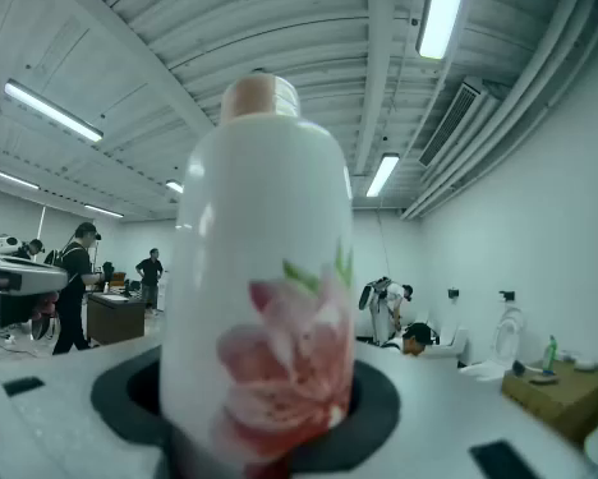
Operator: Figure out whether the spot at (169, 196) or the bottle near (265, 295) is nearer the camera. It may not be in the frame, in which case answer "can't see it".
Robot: Of the bottle near (265, 295) and the spot at (169, 196), nearest the camera position is the bottle near (265, 295).
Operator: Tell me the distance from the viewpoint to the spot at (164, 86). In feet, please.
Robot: From the viewpoint of this photo, the spot at (164, 86) is 3.4ft away.
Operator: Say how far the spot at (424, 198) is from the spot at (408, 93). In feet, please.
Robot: distance from the spot at (424, 198) to the spot at (408, 93) is roughly 5.9ft
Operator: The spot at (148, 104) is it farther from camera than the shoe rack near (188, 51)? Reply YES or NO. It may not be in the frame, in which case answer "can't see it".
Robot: can't see it
